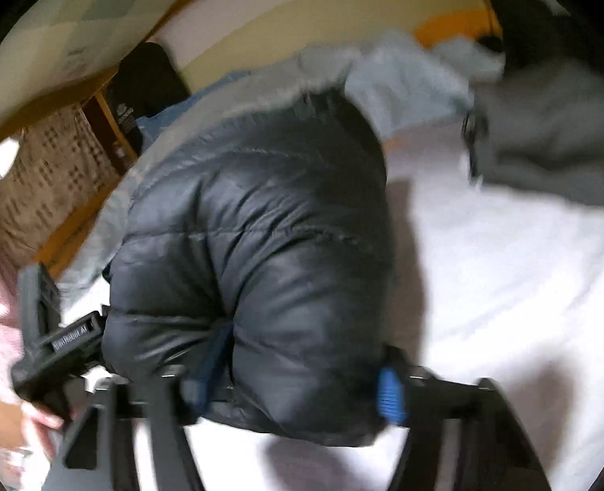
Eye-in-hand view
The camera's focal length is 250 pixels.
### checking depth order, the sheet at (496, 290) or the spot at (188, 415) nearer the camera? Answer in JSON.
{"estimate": "spot at (188, 415)"}

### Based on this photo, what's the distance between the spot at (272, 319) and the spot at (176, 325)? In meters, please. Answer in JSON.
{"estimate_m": 0.048}

